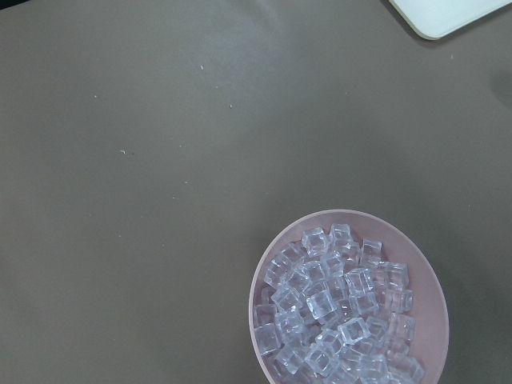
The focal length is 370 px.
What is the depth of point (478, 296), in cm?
48.4
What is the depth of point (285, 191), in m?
0.483
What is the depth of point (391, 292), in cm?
40.3
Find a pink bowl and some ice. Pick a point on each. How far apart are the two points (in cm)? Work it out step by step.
Pink bowl: at (429, 347), depth ≈ 36.8 cm
Ice: at (315, 240), depth ≈ 40.2 cm
Difference across the image ≈ 14.8 cm
Depth difference = 40.2 - 36.8 = 3.4 cm
Total distance = √(difference across the image² + depth difference²) = √(14.8² + 3.4²) = 15.2 cm
